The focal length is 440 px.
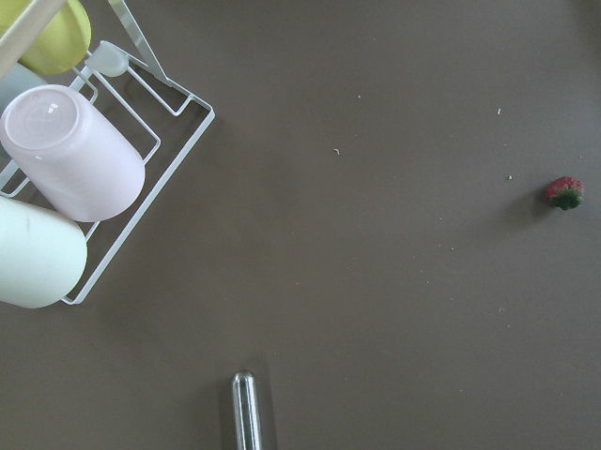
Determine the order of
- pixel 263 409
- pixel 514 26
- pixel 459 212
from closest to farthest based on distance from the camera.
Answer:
pixel 263 409, pixel 459 212, pixel 514 26

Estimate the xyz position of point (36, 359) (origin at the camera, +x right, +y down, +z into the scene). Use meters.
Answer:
(-0.241, 0.120, 0.396)

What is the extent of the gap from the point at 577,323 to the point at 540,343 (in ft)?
0.142

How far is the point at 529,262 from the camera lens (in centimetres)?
43.0

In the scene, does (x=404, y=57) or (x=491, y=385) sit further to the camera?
(x=404, y=57)

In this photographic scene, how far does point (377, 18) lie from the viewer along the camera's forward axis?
0.464m

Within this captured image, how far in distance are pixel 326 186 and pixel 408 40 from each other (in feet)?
0.598

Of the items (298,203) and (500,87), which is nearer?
(298,203)

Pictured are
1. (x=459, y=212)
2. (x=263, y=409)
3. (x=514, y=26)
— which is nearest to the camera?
(x=263, y=409)

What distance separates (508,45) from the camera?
465 millimetres

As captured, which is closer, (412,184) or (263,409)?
(263,409)

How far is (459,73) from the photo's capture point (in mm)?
458

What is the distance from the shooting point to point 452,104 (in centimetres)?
45.2

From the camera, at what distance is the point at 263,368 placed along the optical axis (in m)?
0.403

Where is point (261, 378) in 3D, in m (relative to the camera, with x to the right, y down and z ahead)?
(-0.036, 0.139, 0.402)

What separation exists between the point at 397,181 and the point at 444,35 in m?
0.171

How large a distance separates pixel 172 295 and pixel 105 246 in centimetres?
8.0

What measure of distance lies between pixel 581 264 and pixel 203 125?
1.310 feet

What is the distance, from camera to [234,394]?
38.6cm

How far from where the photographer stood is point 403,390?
406 mm

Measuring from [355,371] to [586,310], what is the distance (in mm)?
235

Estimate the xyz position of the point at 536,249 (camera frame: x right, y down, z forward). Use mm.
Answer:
(233, 22, 432)

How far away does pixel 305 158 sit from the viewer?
436 millimetres
